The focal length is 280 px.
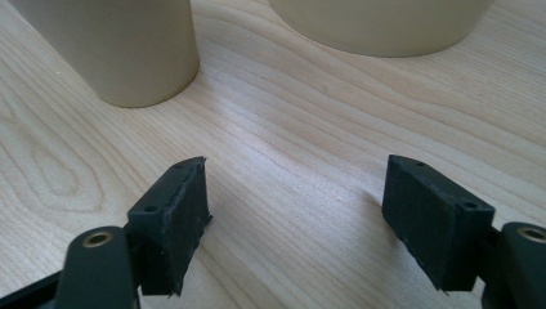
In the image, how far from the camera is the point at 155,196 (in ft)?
0.216

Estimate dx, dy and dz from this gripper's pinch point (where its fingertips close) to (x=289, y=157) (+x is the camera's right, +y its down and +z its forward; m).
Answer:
(-0.002, -0.005, 0.004)

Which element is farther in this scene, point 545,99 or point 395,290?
point 545,99

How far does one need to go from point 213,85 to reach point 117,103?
4.4 centimetres

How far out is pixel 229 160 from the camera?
11.6 centimetres

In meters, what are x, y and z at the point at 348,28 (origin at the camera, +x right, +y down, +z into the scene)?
(0.038, -0.063, 0.139)

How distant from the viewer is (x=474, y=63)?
14.6 centimetres

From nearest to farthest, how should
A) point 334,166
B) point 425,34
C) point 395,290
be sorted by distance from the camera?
point 395,290 < point 334,166 < point 425,34

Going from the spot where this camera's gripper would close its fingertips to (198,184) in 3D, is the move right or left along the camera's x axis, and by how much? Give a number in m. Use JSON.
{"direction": "left", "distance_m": 0.030}

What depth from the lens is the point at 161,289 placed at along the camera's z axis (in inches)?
2.47

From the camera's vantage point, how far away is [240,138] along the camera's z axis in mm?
122

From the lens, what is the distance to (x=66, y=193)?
10.8 cm

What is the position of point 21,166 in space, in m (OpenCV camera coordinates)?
(-0.103, 0.005, 0.114)

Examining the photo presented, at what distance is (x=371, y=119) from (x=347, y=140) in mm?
17

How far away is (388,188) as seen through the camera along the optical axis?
8.7 cm

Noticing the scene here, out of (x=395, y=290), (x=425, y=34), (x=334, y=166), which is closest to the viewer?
(x=395, y=290)

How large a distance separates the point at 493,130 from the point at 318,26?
9.6 centimetres

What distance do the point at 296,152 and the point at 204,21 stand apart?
0.337 feet

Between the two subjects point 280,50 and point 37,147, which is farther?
point 280,50

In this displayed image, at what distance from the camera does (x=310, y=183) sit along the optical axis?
0.363 ft

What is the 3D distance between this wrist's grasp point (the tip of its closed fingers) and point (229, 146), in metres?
0.030

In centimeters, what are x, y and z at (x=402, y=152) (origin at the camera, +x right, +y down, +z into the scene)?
(5.5, -0.1, 11.8)

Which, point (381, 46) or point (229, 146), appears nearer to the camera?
point (229, 146)

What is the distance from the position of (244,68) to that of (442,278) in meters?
0.120

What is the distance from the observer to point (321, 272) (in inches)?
3.70

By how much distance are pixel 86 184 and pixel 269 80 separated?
0.301 ft

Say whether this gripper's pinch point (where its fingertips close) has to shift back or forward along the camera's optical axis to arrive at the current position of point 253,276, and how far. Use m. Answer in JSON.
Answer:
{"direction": "back", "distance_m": 0.019}
